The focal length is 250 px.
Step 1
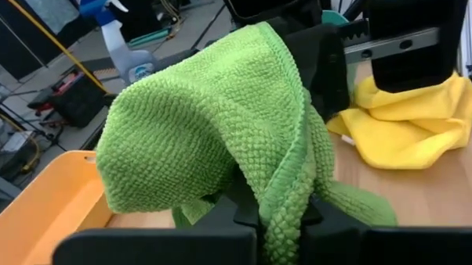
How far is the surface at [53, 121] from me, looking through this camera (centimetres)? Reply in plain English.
That's 285 cm.
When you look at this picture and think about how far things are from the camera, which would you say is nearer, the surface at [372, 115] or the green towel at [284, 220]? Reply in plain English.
It looks like the green towel at [284, 220] is nearer.
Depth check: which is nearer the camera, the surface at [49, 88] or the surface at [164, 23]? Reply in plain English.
The surface at [49, 88] is closer to the camera.
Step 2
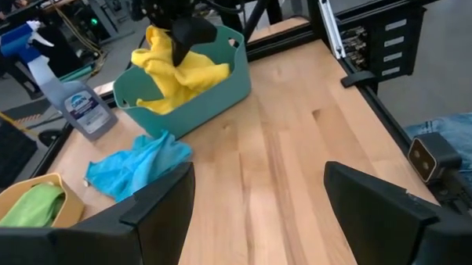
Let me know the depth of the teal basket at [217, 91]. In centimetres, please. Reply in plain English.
Depth: 51 cm.
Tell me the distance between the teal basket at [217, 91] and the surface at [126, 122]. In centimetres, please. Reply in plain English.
Roughly 31 cm.
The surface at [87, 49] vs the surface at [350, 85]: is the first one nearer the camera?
No
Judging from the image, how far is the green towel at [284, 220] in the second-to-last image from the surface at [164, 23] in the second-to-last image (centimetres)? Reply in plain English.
Approximately 531 cm.
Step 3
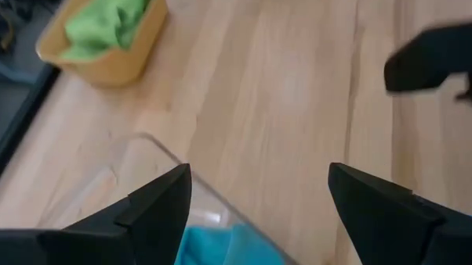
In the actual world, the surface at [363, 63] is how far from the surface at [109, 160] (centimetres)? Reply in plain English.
They're about 38 cm apart.
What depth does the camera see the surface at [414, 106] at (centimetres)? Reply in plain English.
Depth: 30 cm.
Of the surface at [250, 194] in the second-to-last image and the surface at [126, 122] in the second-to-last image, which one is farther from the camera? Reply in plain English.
Farther: the surface at [126, 122] in the second-to-last image
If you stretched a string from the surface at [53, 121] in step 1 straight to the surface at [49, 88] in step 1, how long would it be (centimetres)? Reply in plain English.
Estimated: 37 cm.
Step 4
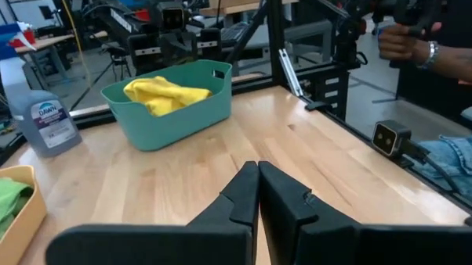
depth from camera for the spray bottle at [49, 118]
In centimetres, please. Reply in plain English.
Maybe 57 cm.
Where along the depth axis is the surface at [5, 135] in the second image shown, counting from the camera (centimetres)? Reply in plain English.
Estimated at 254 cm.
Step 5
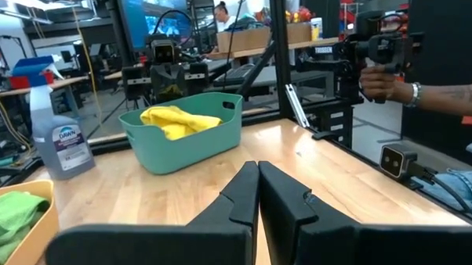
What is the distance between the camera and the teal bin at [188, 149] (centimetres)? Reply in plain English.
It's 56 cm away.
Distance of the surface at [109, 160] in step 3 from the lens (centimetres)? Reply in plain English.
36 cm or so.
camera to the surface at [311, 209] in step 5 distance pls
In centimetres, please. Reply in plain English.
The camera is 7 cm from the surface at [311, 209] in step 5.
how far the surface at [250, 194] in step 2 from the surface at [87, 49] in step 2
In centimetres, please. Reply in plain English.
Approximately 539 cm.
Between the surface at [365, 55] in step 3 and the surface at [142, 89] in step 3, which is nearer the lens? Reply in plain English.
The surface at [365, 55] in step 3 is in front.
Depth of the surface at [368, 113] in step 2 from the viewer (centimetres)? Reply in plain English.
Its depth is about 42 cm.
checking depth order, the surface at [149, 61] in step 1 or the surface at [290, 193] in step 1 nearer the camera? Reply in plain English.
The surface at [290, 193] in step 1 is nearer.
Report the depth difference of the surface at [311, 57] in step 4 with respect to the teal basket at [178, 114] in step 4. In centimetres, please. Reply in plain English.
The surface at [311, 57] in step 4 sits 314 cm further back.
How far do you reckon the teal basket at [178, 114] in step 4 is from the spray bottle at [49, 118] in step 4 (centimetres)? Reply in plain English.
They're about 30 cm apart.
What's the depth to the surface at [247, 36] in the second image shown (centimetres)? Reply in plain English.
Depth: 65 cm.
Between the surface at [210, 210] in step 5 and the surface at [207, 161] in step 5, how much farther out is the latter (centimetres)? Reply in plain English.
The gap is 53 cm.
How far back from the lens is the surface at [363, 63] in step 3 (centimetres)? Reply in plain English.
I'd estimate 34 cm.
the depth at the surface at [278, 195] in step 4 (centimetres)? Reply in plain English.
About 8 cm from the camera.
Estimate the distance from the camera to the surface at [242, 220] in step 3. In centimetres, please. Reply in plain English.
Maybe 29 cm.
